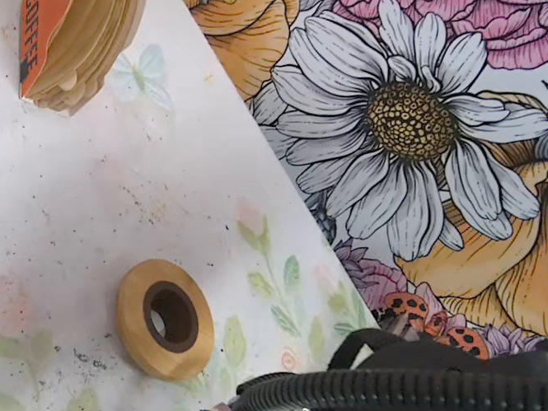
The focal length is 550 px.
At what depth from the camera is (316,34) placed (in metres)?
0.78

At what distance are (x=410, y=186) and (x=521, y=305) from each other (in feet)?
0.61

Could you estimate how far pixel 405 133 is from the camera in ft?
2.54

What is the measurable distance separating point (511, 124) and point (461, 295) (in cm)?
20.4

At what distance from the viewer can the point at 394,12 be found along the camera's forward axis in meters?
0.74

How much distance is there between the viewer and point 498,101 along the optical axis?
73.1 centimetres

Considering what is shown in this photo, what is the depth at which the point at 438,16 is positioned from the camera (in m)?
0.73

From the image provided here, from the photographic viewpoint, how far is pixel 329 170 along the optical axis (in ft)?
2.71

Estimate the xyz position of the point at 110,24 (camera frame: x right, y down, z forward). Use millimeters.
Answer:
(-145, -149, 488)

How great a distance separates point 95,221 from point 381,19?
0.44 m

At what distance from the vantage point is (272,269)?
650 mm

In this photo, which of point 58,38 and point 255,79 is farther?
point 255,79

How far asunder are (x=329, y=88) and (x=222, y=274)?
1.044 feet

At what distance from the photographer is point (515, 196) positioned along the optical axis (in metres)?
0.75

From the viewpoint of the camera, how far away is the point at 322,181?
83.2 centimetres

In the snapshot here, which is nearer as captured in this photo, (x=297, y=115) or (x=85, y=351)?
(x=85, y=351)

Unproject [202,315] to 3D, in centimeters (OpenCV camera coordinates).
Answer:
(-6.4, 9.0, 48.8)

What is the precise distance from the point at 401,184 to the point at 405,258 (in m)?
0.10

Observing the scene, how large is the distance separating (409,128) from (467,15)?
4.84 inches

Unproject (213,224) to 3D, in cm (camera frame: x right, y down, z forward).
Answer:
(-6.8, 1.9, 60.3)

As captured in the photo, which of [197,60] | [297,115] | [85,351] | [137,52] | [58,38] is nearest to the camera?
[85,351]

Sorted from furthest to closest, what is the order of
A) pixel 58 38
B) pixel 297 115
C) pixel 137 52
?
pixel 297 115
pixel 137 52
pixel 58 38

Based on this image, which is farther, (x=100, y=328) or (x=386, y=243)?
(x=386, y=243)
